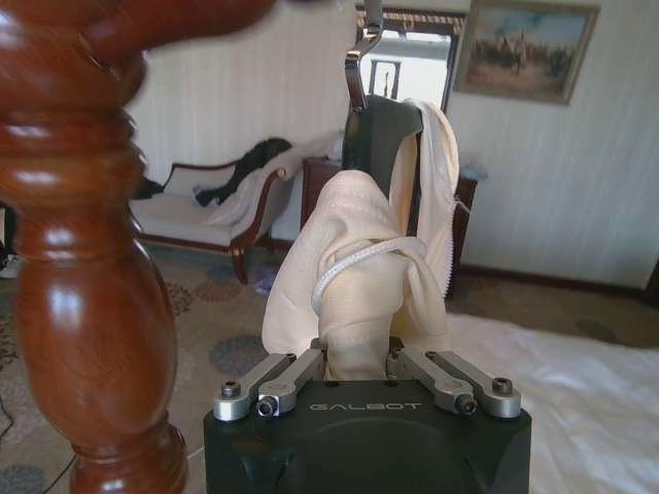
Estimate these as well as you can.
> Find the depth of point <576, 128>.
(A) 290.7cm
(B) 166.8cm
A
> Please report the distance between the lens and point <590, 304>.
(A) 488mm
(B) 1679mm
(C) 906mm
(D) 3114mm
D
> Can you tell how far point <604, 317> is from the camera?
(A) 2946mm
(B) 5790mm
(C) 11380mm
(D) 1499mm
A
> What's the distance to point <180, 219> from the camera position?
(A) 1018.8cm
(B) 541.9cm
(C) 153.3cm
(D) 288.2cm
D
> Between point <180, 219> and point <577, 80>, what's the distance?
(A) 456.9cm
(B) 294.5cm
B
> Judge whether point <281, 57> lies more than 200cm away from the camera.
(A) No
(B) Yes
B
